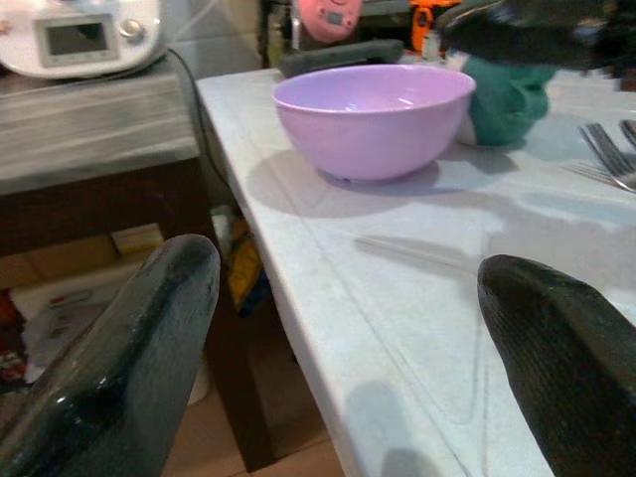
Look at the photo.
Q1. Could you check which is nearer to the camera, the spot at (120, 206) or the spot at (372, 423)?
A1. spot at (372, 423)

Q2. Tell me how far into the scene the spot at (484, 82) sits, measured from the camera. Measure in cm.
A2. 29.2

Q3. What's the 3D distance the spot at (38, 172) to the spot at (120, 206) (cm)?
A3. 7.7

